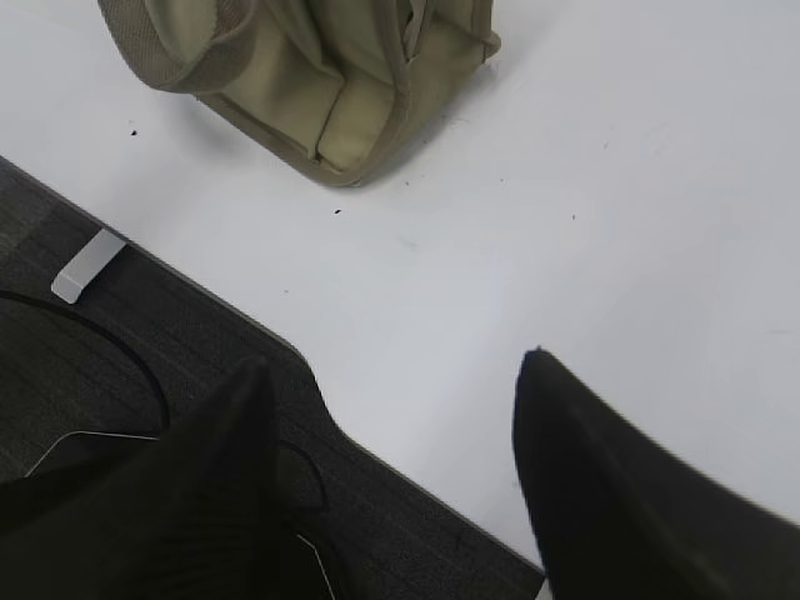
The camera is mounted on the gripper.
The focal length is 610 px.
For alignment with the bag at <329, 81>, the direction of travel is left.
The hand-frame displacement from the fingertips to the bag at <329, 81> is 3.2 cm to the left, 3.2 cm up and 25.0 cm forward.
